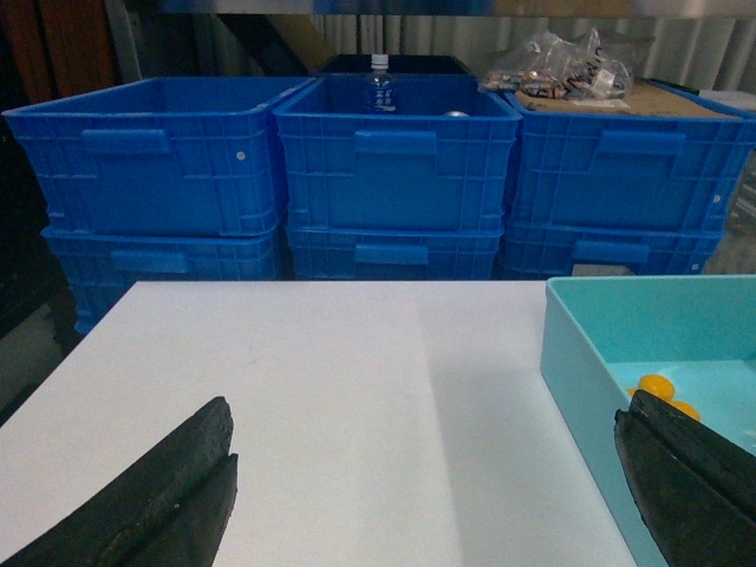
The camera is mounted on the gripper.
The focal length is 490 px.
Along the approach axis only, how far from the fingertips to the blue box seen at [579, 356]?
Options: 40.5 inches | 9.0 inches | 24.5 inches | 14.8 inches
9.0 inches
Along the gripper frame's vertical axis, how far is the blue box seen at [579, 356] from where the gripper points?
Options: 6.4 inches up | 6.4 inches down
6.4 inches down
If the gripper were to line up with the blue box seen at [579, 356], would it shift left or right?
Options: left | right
right
